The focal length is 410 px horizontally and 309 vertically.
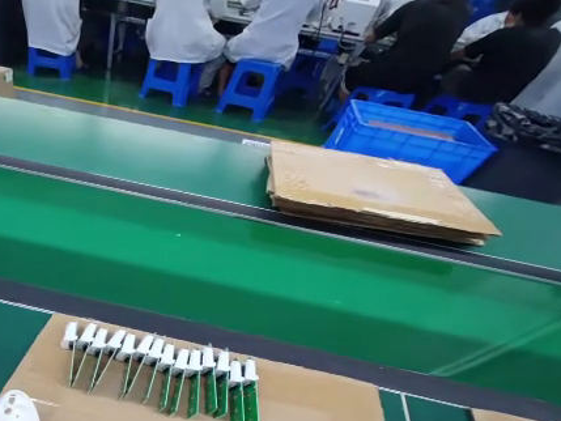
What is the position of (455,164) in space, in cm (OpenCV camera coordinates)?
(68.4, -21.9, 211.4)

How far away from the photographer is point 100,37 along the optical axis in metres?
4.177

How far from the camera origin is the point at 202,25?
3.156 m

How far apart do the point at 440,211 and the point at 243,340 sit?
1.615 feet

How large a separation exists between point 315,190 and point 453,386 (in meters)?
0.430

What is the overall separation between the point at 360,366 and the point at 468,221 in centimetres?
44.9

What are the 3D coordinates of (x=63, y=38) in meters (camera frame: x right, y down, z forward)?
(-1.745, -1.854, 3.394)

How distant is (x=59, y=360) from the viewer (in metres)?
0.332

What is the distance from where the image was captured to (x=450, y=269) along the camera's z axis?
0.850 metres

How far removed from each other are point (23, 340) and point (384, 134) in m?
1.831

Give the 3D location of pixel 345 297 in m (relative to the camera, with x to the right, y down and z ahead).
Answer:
(0.089, 0.160, 0.600)

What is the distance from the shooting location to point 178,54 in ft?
10.516

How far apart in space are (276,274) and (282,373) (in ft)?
0.705

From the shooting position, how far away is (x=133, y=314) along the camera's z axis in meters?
0.425

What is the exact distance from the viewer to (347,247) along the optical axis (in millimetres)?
798

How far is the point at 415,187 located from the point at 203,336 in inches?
23.01

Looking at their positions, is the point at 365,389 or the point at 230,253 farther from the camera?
the point at 230,253

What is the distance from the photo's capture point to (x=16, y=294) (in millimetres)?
391

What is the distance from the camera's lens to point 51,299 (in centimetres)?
40.2
